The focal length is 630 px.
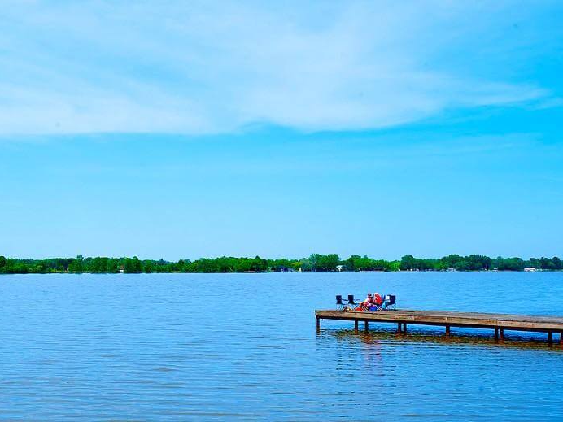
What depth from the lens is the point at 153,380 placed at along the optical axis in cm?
2558

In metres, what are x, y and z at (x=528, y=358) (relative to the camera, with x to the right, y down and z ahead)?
(12.12, 7.28, 31.08)

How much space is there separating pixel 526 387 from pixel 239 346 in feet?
54.7

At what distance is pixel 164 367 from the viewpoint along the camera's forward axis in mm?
28593

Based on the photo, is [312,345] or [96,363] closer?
[96,363]

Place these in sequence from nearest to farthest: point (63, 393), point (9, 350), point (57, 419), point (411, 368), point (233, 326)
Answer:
point (57, 419) → point (63, 393) → point (411, 368) → point (9, 350) → point (233, 326)

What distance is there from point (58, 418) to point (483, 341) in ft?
85.6

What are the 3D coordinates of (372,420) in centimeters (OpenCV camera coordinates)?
(279, 645, 1945)

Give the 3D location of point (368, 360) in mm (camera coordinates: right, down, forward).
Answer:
(4286, 7341, 31014)

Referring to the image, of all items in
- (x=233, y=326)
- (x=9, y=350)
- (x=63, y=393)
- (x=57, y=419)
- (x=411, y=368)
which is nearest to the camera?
(x=57, y=419)

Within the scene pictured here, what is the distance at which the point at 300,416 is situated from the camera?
19968 millimetres

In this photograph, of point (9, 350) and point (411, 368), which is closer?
point (411, 368)

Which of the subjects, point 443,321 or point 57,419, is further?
point 443,321

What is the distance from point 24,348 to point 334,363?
59.0 ft

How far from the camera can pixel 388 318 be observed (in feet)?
133

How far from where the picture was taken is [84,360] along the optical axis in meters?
31.0

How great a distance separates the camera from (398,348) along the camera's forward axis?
116ft

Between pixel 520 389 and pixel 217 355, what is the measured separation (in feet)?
49.1

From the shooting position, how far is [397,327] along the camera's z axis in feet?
149

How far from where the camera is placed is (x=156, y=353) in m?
33.4

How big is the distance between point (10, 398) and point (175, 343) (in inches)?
598

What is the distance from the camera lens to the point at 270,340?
39.1 m

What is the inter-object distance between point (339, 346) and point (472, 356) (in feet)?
24.9
